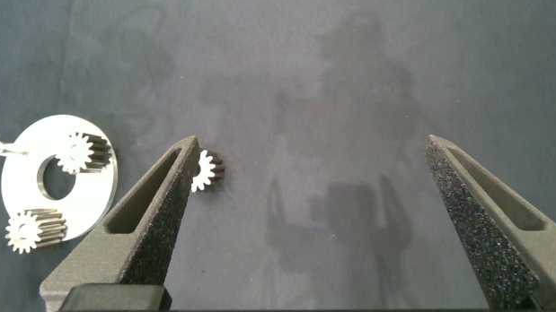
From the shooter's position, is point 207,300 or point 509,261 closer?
point 509,261

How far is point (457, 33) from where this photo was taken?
0.266m

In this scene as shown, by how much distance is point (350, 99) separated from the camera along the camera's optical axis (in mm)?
278

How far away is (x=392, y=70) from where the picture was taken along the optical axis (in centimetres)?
27.3

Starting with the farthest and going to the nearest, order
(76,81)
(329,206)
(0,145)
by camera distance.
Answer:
(76,81) > (0,145) > (329,206)

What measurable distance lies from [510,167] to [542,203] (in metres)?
0.038

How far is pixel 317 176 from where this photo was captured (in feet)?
0.908

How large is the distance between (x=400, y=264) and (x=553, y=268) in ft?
0.685

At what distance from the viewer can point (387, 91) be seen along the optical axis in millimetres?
272

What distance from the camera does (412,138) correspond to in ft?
0.866

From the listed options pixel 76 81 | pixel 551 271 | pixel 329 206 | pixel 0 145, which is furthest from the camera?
pixel 76 81

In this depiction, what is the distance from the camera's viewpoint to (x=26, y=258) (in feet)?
1.071

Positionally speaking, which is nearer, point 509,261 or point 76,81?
point 509,261

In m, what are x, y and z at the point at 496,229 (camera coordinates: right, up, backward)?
(0.060, -0.020, -0.078)

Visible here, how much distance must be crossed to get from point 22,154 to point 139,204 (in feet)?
1.090

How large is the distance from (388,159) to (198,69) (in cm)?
21.3

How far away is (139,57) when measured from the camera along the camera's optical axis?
1.068 ft

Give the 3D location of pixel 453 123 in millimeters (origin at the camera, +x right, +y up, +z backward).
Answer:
(158, 30, -259)

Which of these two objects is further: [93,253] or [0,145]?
[0,145]

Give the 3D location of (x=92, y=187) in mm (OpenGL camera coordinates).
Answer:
(-195, -34, -310)

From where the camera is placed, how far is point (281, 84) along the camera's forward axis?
0.959ft

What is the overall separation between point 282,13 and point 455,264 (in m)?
0.289

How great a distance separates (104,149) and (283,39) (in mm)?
215
